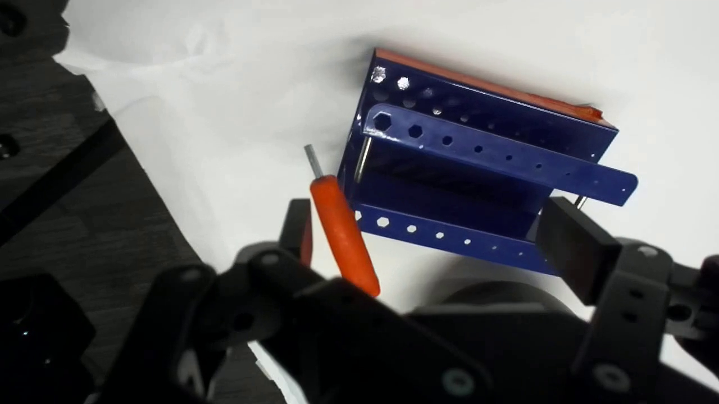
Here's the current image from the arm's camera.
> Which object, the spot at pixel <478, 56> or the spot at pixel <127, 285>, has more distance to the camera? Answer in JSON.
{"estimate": "spot at pixel <127, 285>"}
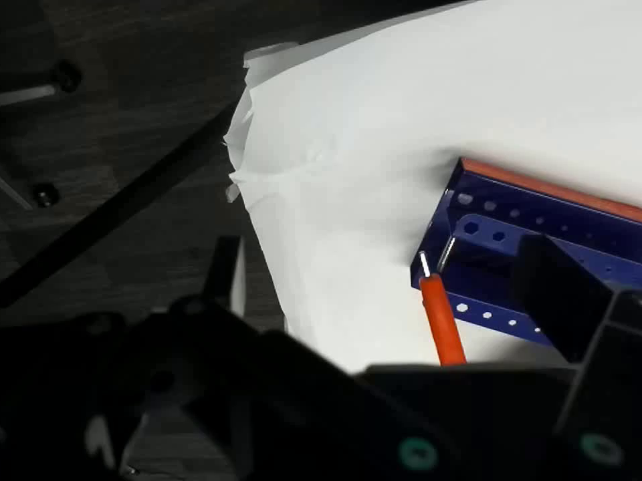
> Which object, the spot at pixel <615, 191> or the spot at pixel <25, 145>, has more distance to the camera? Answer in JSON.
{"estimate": "spot at pixel <25, 145>"}
